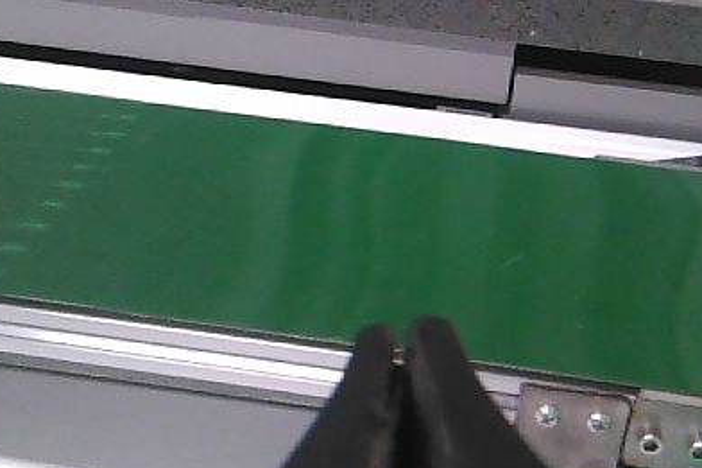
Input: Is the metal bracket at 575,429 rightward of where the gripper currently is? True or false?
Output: True
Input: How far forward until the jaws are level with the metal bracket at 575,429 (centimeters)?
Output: 13.1
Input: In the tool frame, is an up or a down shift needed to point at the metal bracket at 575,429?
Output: down
